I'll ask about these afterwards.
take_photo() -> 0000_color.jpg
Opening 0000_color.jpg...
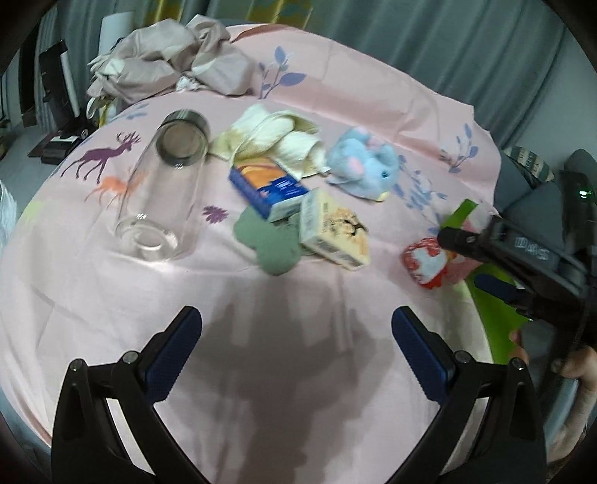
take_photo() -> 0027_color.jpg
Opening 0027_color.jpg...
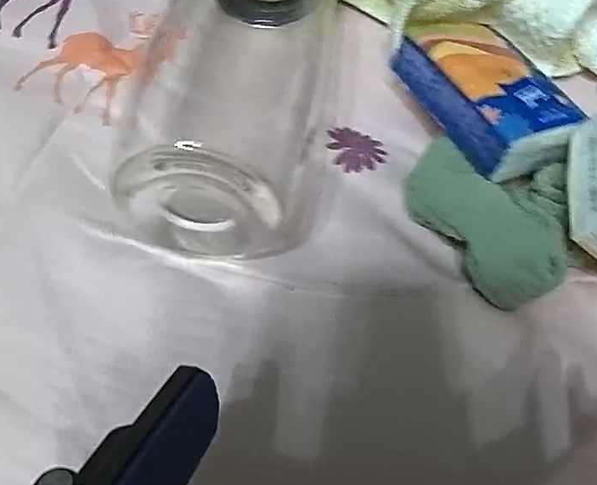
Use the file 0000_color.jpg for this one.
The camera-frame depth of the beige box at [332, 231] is 176 mm.
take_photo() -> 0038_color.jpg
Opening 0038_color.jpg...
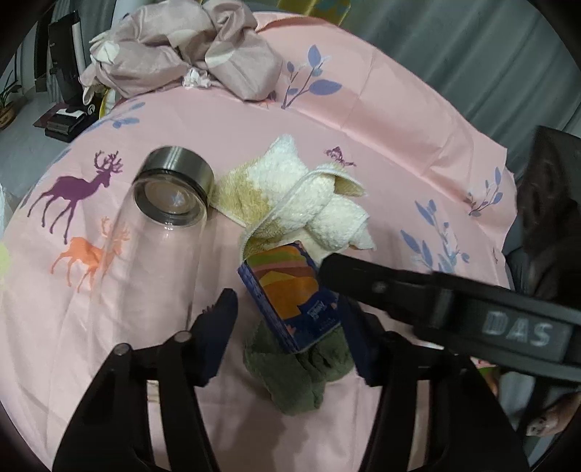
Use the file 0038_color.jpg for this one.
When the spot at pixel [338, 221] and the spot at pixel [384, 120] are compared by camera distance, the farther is the spot at pixel [384, 120].
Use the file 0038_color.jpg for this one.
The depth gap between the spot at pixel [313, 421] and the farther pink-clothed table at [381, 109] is 252 mm.
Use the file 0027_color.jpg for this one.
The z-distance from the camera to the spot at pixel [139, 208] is 152 mm.
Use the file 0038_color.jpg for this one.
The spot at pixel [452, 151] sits 412 mm from the camera.
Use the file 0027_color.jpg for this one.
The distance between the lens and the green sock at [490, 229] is 164 mm.
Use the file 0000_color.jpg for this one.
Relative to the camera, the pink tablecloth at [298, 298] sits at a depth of 179 mm.
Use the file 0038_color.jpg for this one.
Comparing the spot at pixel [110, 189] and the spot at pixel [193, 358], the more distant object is the spot at pixel [110, 189].
